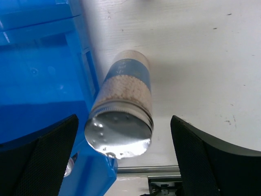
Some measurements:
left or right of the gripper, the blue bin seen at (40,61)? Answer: left
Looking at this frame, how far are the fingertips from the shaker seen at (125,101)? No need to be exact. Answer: around 3 centimeters
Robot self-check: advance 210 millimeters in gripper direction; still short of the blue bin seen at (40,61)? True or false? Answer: false
